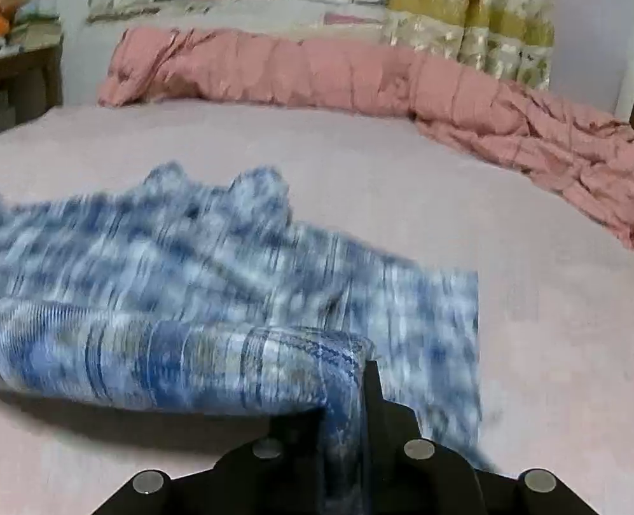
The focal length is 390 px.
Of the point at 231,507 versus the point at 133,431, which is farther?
the point at 133,431

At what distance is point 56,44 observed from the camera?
1.204 meters

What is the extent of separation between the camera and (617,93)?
1117 mm

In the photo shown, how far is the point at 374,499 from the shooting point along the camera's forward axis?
0.214 feet

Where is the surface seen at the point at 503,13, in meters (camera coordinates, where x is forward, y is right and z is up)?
(0.970, 0.579, 0.797)

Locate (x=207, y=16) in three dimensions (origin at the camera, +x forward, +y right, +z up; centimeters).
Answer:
(120.3, -41.6, 88.5)

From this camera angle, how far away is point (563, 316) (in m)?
0.334

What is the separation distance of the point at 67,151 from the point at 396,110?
2.740ft

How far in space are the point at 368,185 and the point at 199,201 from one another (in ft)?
0.849

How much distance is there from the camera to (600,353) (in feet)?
0.942

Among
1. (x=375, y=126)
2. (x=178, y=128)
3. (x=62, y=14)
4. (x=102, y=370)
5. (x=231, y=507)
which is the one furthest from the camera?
(x=62, y=14)

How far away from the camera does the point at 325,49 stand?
992 mm

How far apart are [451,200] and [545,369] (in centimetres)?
34.2

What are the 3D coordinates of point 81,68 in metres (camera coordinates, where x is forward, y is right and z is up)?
(1.317, -1.026, 0.813)

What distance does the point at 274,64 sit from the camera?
38.72 inches

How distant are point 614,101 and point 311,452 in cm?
172.4

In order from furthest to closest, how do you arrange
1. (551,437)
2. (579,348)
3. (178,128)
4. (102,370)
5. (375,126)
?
(375,126)
(178,128)
(579,348)
(551,437)
(102,370)

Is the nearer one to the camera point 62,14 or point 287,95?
point 287,95

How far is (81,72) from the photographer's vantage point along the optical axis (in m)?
1.326

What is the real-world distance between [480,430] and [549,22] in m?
1.431

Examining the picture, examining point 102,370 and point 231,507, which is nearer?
point 231,507

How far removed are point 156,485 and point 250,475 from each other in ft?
0.066

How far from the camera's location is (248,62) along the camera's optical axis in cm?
98.8
